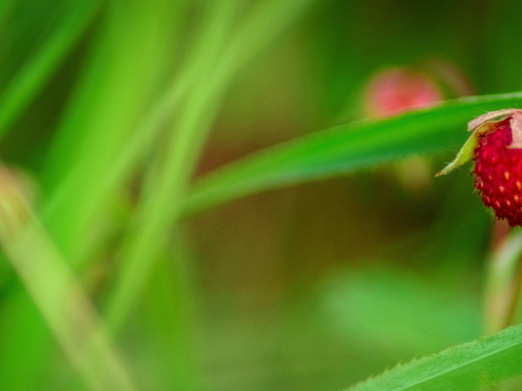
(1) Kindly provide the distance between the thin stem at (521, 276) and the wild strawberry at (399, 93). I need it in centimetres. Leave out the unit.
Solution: 5.0
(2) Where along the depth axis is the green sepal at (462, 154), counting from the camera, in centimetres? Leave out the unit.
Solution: 8.2
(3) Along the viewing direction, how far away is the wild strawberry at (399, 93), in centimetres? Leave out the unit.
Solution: 13.3
